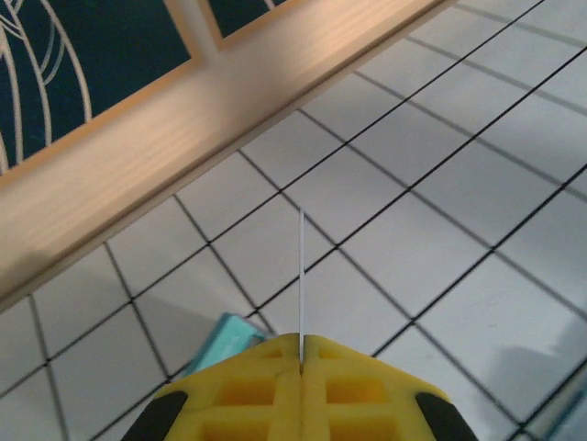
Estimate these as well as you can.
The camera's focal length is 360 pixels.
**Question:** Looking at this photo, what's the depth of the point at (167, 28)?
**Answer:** About 37.6 centimeters.

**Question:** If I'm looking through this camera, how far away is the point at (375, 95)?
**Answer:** About 47.2 centimeters.

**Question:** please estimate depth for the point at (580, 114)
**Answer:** About 38.4 centimeters.

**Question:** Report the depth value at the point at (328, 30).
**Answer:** About 49.1 centimeters.

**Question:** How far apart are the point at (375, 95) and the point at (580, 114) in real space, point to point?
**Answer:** About 22.3 centimeters.

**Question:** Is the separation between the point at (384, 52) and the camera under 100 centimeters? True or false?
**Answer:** True.

